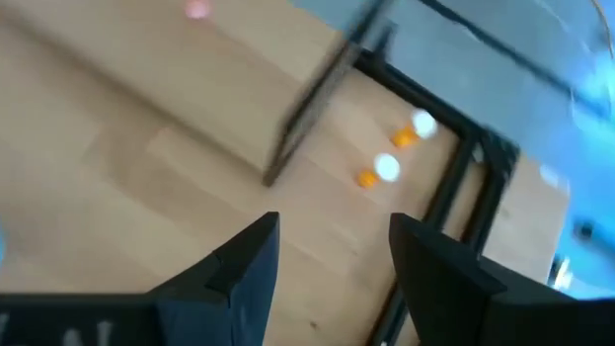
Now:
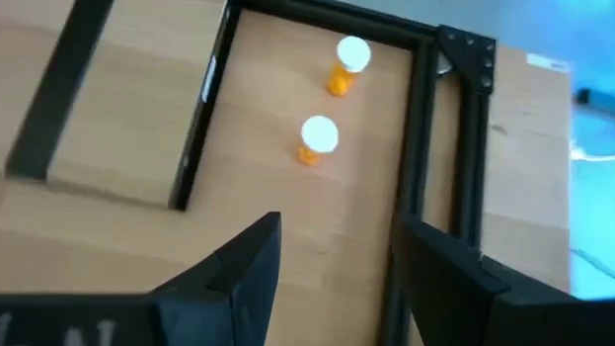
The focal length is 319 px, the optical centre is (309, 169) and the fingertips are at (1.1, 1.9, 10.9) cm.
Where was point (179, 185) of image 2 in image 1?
[271, 159]
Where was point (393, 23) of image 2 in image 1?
[454, 113]
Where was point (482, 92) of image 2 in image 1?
[500, 181]
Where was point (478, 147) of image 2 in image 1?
[487, 218]
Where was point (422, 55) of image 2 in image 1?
[467, 142]
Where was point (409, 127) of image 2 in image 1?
[442, 186]
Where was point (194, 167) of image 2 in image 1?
[288, 157]
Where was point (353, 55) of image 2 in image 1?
[422, 124]
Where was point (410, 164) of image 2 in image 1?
[435, 212]
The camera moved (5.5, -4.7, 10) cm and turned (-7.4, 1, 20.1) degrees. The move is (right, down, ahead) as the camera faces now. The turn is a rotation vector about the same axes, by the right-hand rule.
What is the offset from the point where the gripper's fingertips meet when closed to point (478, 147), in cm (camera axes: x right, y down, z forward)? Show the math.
Same point in image 1: (487, 218)
Lens distortion: small
With the camera's turn undone = (487, 218) rotated by (7.4, -1, -20.1) degrees = (479, 115)
Shift in y = 115 - 147 = -32 px
Pixels from centre = 115 - 169 = -54 px
Depth = (focal length * move down - pixels from centre * move ahead) / shift = (319 * (-4.7) - (-54) * 10) / (-32) = (-1499.3 - (-540)) / (-32) = -959.3 / (-32) = 30.0 cm
Right of the camera = (x - centre x) * depth / focal length = (478 - 309) * 30.0 / 319 = 15.9 cm
Down from the camera = (y - centre y) * depth / focal length = (147 - 169) * 30.0 / 319 = -2.1 cm
From the fingertips = (right, down, depth) - fingertips = (15.9, -2.1, 30.0) - (1.1, 1.9, 10.9) = (14.8, -4.0, 19.1) cm
Would closing now pinch that exact spot? no
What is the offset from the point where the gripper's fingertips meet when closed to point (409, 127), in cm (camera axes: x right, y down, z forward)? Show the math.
Same point in image 1: (442, 186)
Lens distortion: small
With the camera's turn undone = (442, 186) rotated by (7.4, -1, -20.1) degrees = (428, 100)
Shift in y = 100 - 127 = -27 px
Pixels from centre = 100 - 169 = -69 px
Depth = (focal length * move down - pixels from centre * move ahead) / shift = (319 * (-4.7) - (-69) * 10) / (-27) = (-1499.3 - (-690)) / (-27) = -809.3 / (-27) = 30.0 cm
Right of the camera = (x - centre x) * depth / focal length = (409 - 309) * 30.0 / 319 = 9.4 cm
Down from the camera = (y - centre y) * depth / focal length = (127 - 169) * 30.0 / 319 = -3.9 cm
From the fingertips = (right, down, depth) - fingertips = (9.4, -3.9, 30.0) - (1.1, 1.9, 10.9) = (8.3, -5.8, 19.1) cm
Would closing now pinch that exact spot? no
